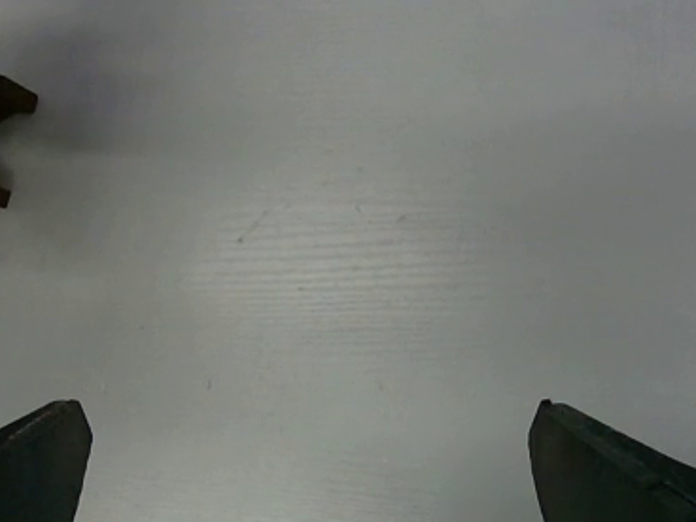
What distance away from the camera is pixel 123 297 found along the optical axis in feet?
1.145

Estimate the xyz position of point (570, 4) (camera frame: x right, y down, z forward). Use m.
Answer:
(0.095, -0.109, 0.332)

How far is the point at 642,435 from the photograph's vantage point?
306mm

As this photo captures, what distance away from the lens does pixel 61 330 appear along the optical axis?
0.352 m

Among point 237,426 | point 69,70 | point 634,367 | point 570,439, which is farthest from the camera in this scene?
point 69,70

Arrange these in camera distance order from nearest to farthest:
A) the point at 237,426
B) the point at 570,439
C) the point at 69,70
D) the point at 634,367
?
1. the point at 570,439
2. the point at 634,367
3. the point at 237,426
4. the point at 69,70

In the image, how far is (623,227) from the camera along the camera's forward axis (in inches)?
12.50

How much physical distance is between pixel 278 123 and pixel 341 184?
4.1cm

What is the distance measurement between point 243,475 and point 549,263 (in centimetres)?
16.4

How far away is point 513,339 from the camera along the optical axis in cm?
31.9

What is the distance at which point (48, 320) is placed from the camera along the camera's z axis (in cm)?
35.4

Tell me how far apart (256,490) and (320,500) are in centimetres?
3.0

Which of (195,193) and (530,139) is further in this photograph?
(195,193)

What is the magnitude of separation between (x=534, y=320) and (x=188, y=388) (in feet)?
0.516

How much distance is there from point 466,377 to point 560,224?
0.076 metres

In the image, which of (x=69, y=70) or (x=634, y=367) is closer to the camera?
(x=634, y=367)

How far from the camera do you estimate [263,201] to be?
34.4 cm

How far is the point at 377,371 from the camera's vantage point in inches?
12.84

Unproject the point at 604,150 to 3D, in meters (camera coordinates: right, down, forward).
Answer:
(0.107, -0.046, 0.322)

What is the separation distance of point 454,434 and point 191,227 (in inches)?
5.97

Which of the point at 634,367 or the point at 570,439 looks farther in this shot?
the point at 634,367

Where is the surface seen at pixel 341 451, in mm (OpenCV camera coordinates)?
(-3, 84, 324)

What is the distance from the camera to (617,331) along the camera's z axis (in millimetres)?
313
